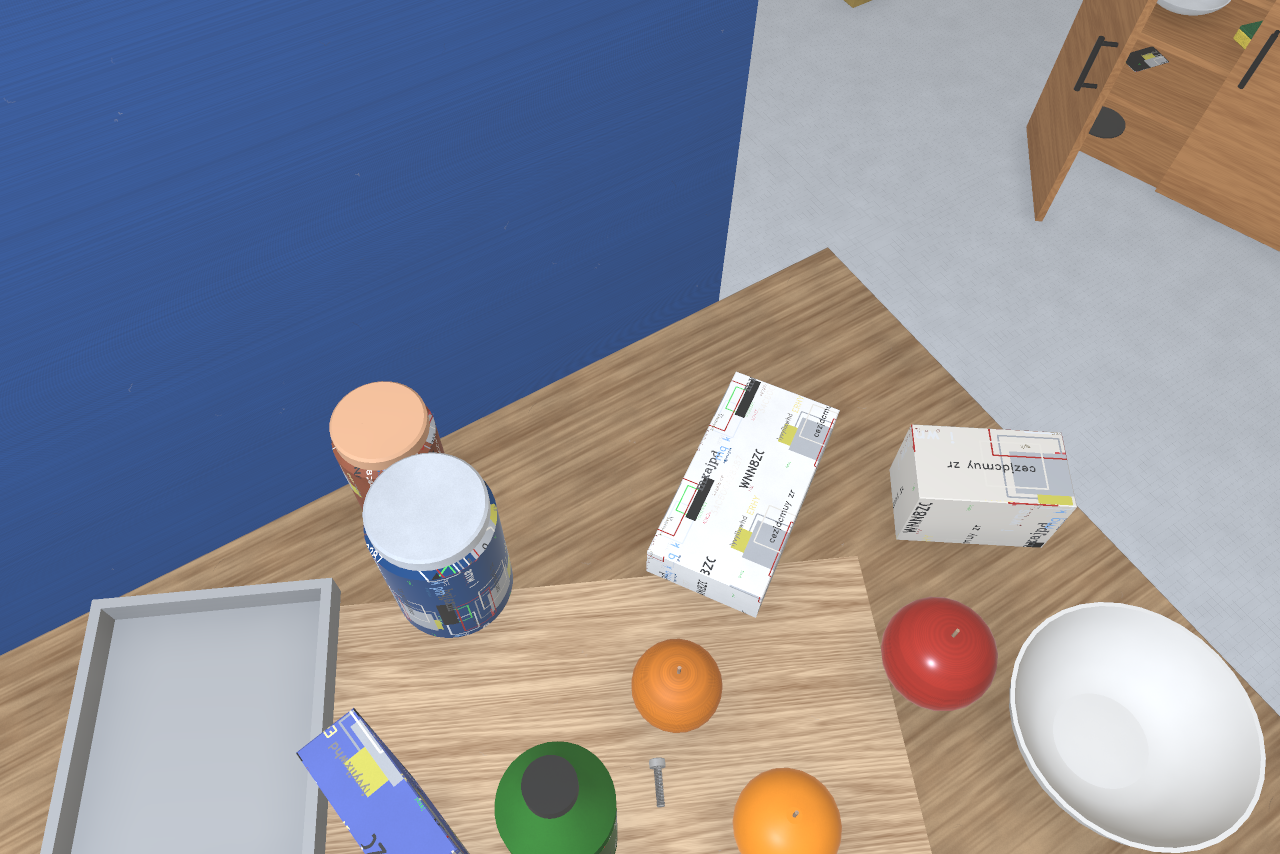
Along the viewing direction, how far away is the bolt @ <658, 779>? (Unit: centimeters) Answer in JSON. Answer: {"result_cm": 66.5}
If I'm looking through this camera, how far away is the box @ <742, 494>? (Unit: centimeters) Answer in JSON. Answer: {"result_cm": 74.9}
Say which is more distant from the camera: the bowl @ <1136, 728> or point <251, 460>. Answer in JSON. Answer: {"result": "point <251, 460>"}
